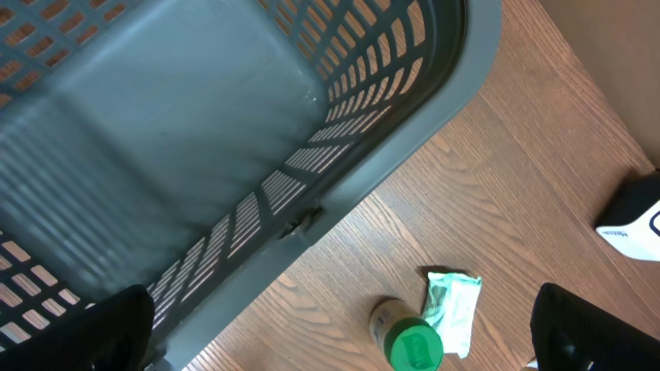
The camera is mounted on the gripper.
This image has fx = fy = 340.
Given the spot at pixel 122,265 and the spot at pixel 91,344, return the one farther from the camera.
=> the spot at pixel 122,265
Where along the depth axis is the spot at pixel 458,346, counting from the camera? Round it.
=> around 48 cm
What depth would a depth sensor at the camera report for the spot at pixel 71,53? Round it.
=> around 36 cm
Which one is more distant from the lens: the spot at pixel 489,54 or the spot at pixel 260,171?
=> the spot at pixel 260,171
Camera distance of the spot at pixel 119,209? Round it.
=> around 39 cm
